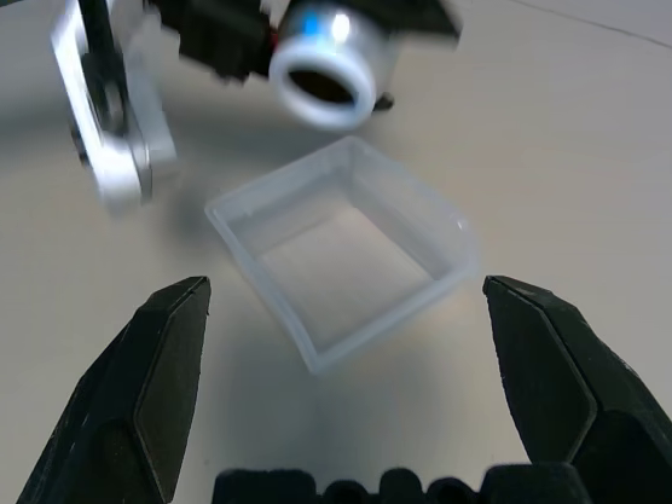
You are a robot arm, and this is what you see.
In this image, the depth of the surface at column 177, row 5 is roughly 198 millimeters.
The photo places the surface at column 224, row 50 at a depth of 209 millimeters.
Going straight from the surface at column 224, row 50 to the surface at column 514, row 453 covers 214 millimeters.
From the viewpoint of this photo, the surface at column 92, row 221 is 316 millimeters away.
